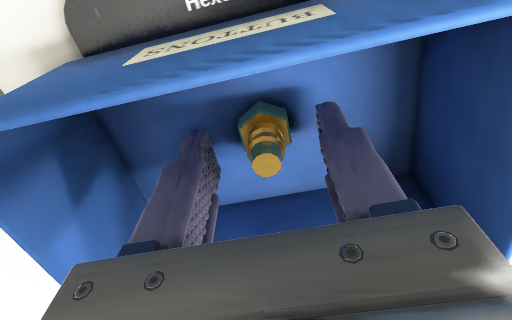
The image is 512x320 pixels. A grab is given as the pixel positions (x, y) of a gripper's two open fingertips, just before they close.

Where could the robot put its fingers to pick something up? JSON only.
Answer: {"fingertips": [[219, 130], [311, 128]]}

